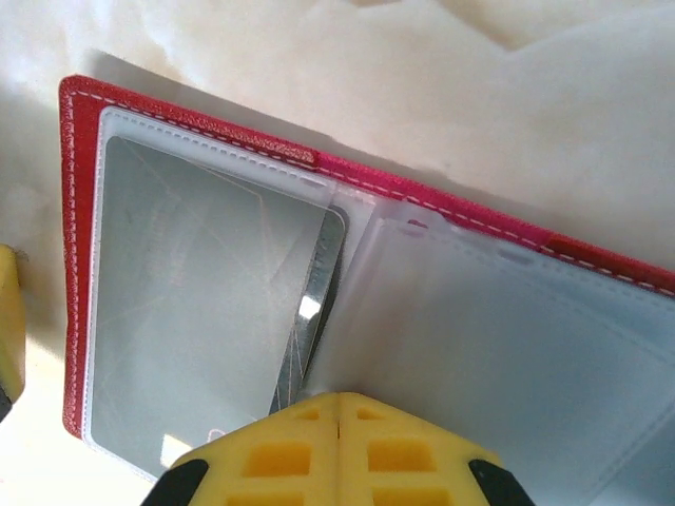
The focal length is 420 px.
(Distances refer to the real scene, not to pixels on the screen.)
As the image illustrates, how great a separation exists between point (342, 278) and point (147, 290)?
5.1cm

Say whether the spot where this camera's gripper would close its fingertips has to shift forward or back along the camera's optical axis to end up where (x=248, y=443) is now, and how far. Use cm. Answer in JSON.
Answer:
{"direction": "back", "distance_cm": 2.3}

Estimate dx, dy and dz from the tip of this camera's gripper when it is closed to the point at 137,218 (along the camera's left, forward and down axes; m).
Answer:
(0.047, 0.002, -0.044)

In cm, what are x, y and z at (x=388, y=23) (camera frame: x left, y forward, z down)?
(-0.9, 7.0, -4.0)

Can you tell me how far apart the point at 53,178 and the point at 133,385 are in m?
0.059

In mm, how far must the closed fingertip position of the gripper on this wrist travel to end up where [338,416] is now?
16

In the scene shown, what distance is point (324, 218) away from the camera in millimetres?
82

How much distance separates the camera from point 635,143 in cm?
6.4

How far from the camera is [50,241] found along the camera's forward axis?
0.113 metres

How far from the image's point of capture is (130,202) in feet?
0.311

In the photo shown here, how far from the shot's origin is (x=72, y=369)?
0.121 m

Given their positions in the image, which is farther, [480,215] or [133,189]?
[133,189]

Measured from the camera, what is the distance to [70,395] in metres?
0.125

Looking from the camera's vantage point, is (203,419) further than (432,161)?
Yes

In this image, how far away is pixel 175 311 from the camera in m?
0.100

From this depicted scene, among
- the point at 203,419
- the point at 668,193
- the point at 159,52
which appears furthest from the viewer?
the point at 203,419

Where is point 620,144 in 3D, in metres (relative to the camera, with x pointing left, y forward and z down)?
(-0.044, 0.064, -0.018)

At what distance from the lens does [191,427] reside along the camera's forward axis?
111 mm

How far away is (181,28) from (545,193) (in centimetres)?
7.6

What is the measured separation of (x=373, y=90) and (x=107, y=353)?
98 millimetres

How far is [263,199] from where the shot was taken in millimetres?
85

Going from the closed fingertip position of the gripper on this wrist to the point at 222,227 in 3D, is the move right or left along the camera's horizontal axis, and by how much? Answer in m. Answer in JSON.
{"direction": "left", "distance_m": 0.026}

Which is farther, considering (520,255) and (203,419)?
(203,419)

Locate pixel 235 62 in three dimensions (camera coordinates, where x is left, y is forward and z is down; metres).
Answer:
(0.020, 0.081, -0.038)

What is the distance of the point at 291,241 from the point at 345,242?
0.45 inches

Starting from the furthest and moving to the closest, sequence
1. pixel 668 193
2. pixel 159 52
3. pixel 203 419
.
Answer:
pixel 203 419 → pixel 159 52 → pixel 668 193

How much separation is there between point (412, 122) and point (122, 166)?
0.065 meters
